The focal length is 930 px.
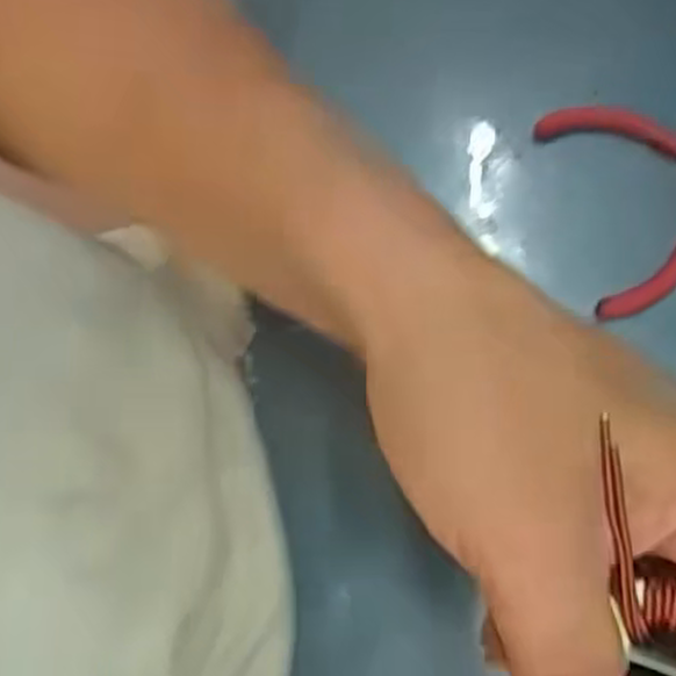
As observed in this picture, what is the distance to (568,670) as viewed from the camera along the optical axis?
0.194m

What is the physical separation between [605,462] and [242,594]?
0.197 meters

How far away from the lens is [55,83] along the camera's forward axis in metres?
0.296

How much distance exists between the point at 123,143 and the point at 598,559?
187 millimetres

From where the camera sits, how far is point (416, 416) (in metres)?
0.214

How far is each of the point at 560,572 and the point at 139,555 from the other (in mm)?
179

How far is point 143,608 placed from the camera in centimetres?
32.8

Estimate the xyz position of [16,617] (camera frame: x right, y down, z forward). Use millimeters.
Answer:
(-93, 82, 291)

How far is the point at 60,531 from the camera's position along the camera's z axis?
0.307 metres

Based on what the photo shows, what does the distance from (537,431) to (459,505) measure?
0.024 meters

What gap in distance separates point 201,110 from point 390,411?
0.378ft

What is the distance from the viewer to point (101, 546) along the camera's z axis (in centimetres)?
31.8

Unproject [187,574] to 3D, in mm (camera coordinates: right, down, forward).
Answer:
(-52, 83, 341)

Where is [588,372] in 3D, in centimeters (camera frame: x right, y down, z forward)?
(5.6, 0.8, 20.3)

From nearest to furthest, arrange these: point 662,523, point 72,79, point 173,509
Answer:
point 662,523 → point 72,79 → point 173,509

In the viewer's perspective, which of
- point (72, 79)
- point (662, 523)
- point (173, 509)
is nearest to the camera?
point (662, 523)

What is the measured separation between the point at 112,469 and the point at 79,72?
0.421 ft

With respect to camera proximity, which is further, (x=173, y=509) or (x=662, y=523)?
(x=173, y=509)

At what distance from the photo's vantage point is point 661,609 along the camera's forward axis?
205 millimetres

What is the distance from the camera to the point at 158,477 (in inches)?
13.21

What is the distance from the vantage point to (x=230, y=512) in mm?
357

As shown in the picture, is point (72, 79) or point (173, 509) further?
point (173, 509)
